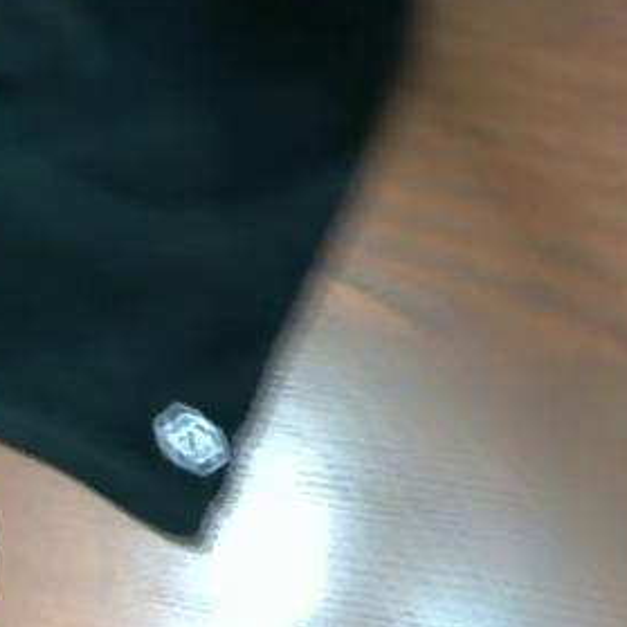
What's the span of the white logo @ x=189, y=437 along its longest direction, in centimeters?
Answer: Approx. 2.8 cm.
